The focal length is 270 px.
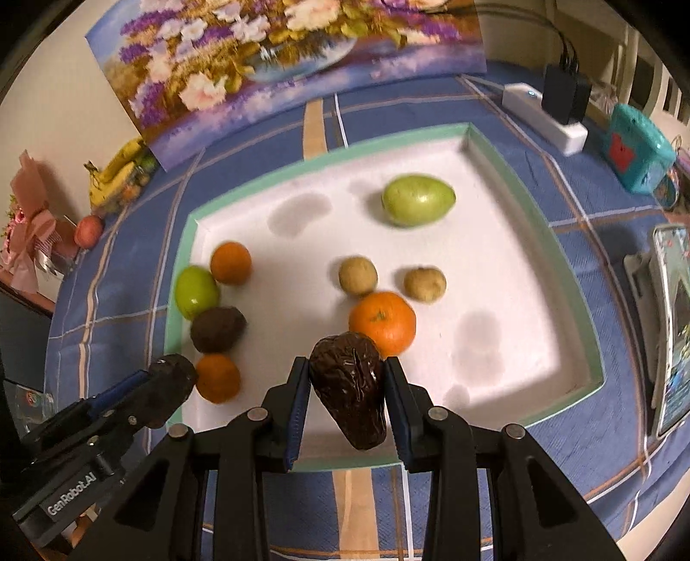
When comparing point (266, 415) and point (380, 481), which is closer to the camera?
point (266, 415)

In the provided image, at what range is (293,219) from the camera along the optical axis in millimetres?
225

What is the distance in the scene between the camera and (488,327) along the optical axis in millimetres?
150

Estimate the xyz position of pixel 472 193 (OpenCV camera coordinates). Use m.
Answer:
(0.106, -0.085, 0.189)

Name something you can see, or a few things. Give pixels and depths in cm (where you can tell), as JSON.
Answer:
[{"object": "dark wrinkled fruit", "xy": [217, 329], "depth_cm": 17.3}, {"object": "phone", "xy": [673, 315]}, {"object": "teal box", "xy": [638, 149]}]

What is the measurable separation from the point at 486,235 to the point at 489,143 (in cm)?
8.3

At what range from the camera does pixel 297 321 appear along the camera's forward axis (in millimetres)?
187

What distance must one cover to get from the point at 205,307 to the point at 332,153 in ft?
0.551

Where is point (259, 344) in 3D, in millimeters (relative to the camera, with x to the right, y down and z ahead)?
(-63, 36, 188)

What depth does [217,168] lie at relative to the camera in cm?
30.7

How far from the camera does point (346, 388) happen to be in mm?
104

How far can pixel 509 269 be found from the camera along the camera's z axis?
0.158m

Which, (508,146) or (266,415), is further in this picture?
(508,146)

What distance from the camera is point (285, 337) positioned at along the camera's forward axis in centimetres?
18.5

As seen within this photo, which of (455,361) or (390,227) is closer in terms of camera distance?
(455,361)

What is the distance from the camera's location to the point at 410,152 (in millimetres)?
211

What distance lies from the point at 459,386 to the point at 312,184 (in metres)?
0.208

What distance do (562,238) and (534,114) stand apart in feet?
0.564
